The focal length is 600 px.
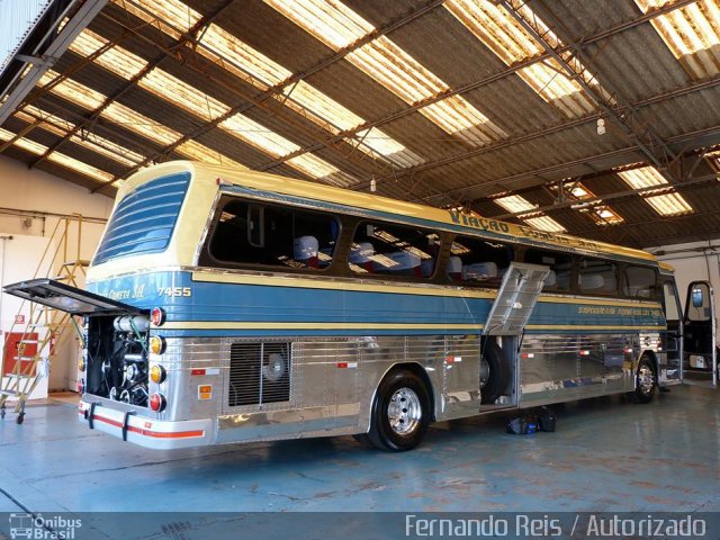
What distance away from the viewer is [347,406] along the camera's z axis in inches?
261

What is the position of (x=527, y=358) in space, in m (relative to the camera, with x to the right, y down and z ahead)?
(2.52, 1.33, 9.04)

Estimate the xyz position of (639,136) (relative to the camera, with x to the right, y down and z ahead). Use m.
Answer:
(6.05, -2.89, 12.96)

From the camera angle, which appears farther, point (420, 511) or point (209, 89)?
point (209, 89)

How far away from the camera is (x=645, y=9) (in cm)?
977

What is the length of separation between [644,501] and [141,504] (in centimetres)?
450

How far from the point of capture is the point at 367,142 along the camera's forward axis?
617 inches

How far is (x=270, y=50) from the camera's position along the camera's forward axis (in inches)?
490

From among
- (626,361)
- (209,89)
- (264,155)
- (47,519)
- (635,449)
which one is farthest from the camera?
(264,155)

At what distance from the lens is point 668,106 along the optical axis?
12.1 meters

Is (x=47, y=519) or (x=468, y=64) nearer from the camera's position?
(x=47, y=519)

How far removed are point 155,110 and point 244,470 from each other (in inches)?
476

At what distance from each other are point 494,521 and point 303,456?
2.99m

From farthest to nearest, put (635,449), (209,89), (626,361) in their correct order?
(209,89), (626,361), (635,449)

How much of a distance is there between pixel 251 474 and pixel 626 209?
1632cm

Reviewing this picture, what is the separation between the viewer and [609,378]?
10836mm

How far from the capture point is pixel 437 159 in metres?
15.7

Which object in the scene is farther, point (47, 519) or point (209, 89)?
point (209, 89)

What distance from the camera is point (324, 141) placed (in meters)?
15.4

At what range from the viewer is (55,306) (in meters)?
6.25

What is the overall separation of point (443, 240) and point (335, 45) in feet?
19.5

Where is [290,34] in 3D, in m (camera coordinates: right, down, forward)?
(-1.37, -4.66, 11.83)

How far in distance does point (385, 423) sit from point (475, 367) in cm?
177
